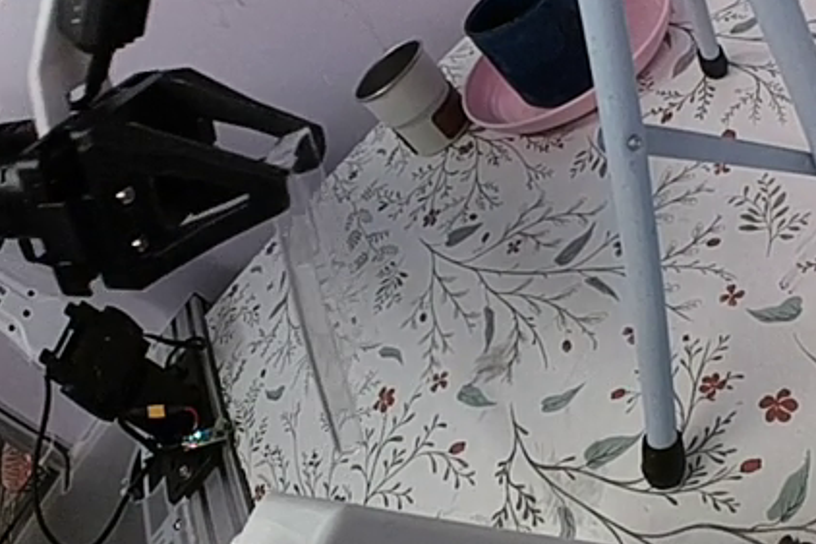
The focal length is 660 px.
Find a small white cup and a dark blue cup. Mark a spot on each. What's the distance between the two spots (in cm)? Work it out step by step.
Small white cup: at (405, 91), depth ≈ 54.0 cm
Dark blue cup: at (534, 33), depth ≈ 45.2 cm
Gap across the image ≈ 10.6 cm
Depth gap = 54.0 - 45.2 = 8.8 cm
Straight-line distance = √(gap across the image² + depth gap²) = √(10.6² + 8.8²) = 13.8 cm
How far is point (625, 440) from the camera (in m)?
0.304
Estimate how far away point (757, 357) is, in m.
0.288
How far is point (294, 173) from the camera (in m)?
0.245
